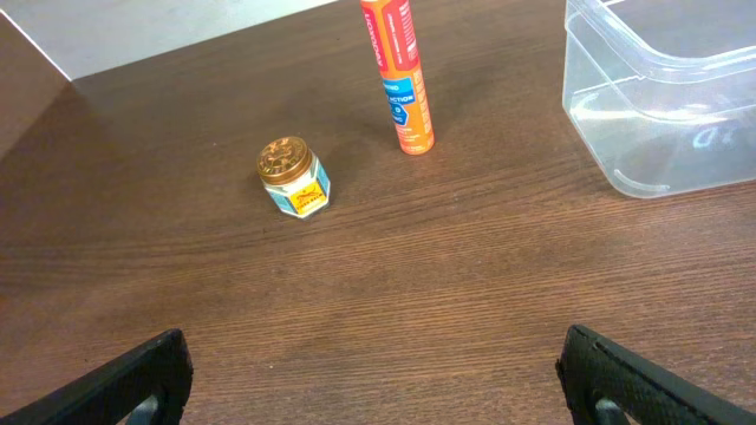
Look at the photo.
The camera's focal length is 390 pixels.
Prompt: To bring the small jar over to the container at <390, 24>, does the robot need to move it down or up in the image?
Response: up

Prompt: With the gripper fingers opening to 20 mm, is the small jar too wide to fit between them?
Response: yes

